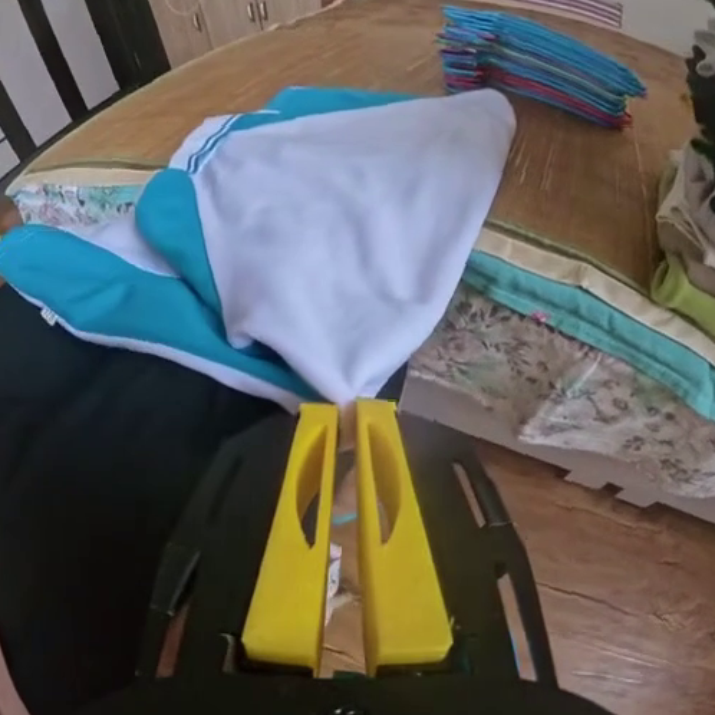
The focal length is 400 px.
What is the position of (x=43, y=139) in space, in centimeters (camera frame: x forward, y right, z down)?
(234.2, -239.3, -179.0)

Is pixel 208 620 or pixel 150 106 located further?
pixel 150 106

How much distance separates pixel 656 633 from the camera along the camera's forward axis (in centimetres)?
59.3

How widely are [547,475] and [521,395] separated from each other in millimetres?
410

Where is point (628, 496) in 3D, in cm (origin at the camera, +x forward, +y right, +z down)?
(73.8, 60.2, 28.5)

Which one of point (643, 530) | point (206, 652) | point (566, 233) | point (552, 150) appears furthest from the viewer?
point (643, 530)

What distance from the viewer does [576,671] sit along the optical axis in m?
0.581

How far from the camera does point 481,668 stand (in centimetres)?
5.0

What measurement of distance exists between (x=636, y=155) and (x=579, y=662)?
37.58 inches

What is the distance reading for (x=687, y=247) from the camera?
34.2 centimetres

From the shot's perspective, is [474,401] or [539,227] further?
[474,401]

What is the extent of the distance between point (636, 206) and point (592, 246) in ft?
0.501

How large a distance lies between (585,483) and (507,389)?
1.424ft

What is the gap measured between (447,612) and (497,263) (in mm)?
385

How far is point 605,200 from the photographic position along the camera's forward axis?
0.463 metres

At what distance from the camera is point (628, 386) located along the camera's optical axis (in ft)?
1.375

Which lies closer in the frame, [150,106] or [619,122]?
[619,122]

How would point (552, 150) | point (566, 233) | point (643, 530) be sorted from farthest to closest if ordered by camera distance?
point (643, 530) → point (552, 150) → point (566, 233)

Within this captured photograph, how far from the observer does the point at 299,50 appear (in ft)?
3.174

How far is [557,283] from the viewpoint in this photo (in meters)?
0.381

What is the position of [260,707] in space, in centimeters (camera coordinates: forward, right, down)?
(4.0, -1.3, 4.6)

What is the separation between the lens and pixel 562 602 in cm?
66.9

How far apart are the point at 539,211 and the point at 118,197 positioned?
62.5cm
